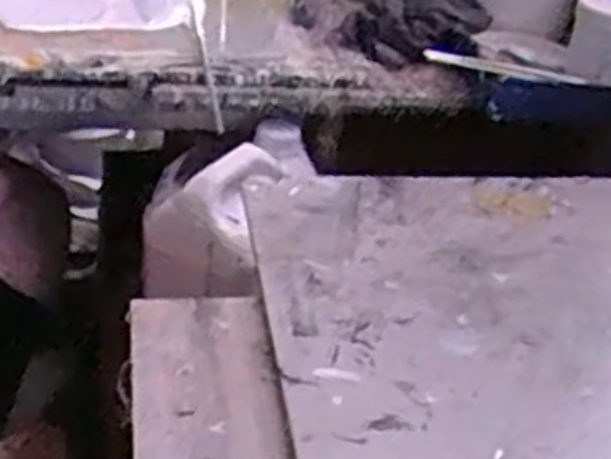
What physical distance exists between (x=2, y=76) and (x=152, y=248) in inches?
8.30

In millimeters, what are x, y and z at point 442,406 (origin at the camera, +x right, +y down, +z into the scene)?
(78, 101, 531)

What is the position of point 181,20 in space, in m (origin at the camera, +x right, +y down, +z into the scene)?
(-0.130, -0.220, 1.003)

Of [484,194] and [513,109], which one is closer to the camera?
[484,194]

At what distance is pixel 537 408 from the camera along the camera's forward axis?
0.538 meters

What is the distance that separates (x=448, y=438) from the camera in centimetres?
50.9

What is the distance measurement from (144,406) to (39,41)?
543 mm

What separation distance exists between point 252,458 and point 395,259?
211 millimetres

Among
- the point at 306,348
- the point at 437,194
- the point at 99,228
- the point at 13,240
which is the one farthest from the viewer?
the point at 99,228

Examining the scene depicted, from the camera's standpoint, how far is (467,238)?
0.687 metres

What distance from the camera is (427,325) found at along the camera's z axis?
1.945 feet

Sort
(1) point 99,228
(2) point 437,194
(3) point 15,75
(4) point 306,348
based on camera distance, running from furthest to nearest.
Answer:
(1) point 99,228 > (3) point 15,75 > (2) point 437,194 > (4) point 306,348

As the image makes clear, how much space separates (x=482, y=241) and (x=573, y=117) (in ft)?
0.996

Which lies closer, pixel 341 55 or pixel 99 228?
pixel 341 55

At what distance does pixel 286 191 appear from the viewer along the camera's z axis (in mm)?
716

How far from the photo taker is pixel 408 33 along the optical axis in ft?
3.414

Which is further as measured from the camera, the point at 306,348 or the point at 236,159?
the point at 236,159

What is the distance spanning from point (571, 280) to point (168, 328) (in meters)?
0.287

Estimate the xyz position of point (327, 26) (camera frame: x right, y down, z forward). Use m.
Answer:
(0.025, -0.228, 1.066)

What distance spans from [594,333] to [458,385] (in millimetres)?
113

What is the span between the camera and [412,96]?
976mm

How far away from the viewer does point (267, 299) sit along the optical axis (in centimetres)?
60.6

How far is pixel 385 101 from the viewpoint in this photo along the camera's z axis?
966 mm
